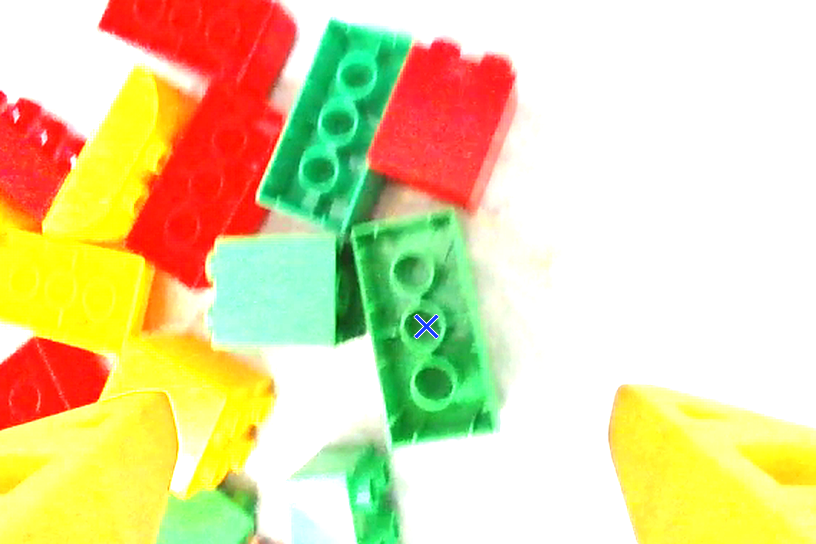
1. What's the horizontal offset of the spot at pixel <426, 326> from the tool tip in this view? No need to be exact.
right by 0.01 meters
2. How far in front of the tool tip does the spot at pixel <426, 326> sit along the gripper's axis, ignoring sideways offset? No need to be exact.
0.07 meters
